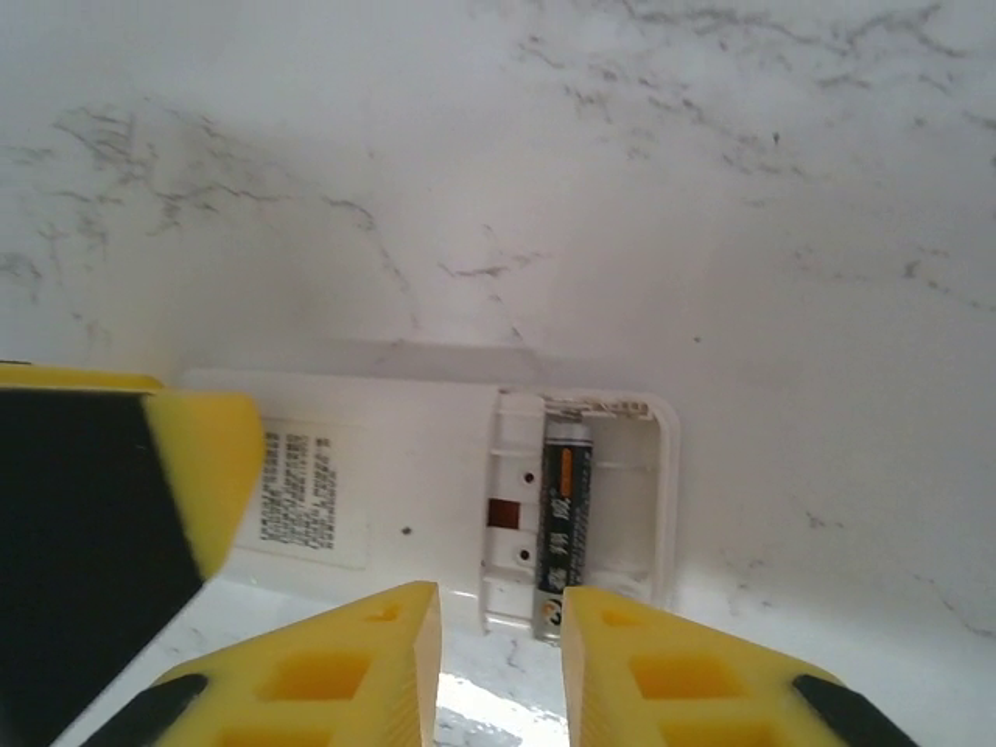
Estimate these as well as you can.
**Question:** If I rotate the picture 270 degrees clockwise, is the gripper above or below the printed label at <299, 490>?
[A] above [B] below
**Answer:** [A] above

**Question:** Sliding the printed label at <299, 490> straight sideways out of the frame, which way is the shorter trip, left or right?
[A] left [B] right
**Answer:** [A] left

